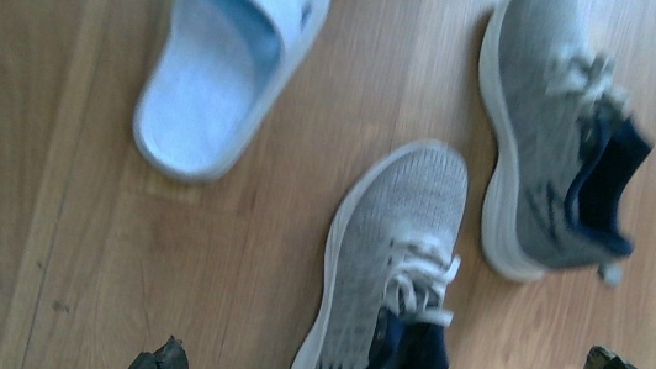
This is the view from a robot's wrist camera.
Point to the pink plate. No pink plate in view, so I can't say.
